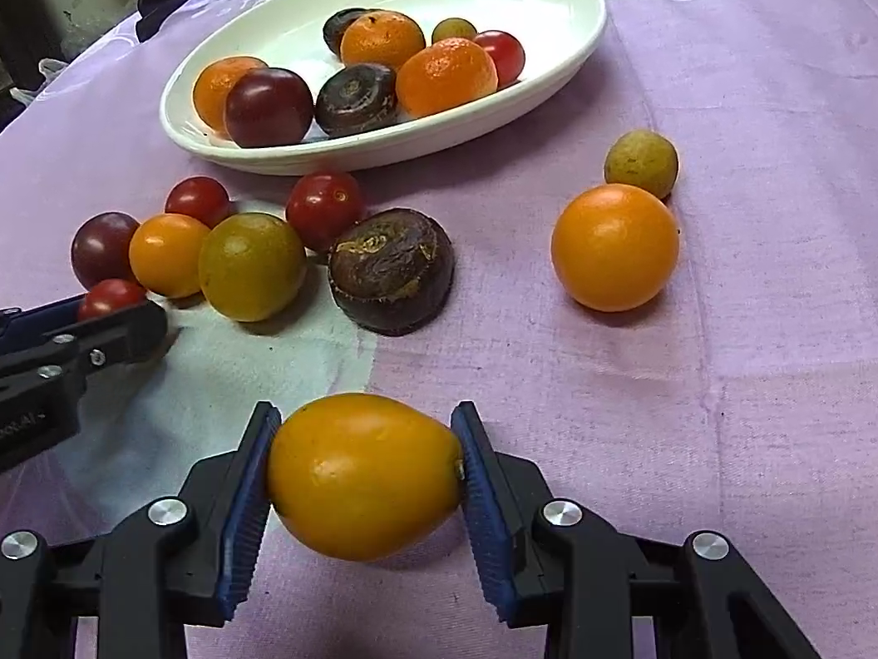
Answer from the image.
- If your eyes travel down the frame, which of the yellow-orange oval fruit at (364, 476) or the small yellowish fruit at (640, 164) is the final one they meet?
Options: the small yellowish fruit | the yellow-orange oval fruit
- the yellow-orange oval fruit
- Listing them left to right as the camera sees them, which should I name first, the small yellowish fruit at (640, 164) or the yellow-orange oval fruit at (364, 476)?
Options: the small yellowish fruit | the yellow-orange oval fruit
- the yellow-orange oval fruit
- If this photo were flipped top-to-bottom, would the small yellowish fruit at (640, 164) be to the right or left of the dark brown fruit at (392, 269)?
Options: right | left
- right
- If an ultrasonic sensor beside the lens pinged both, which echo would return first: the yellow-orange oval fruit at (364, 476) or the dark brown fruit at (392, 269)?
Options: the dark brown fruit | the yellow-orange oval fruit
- the yellow-orange oval fruit
